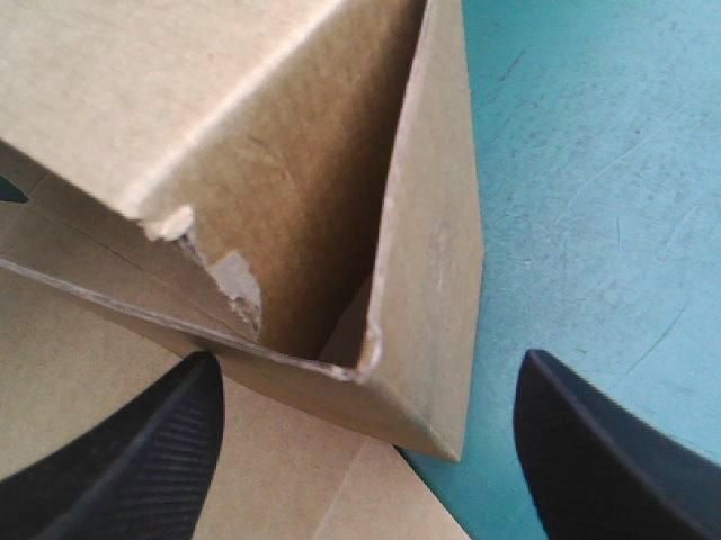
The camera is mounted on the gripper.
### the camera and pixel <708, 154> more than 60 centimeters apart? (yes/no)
no

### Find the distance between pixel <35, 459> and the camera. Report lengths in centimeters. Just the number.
29.9

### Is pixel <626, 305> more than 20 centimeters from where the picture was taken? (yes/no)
yes

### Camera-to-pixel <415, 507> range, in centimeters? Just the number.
25.0

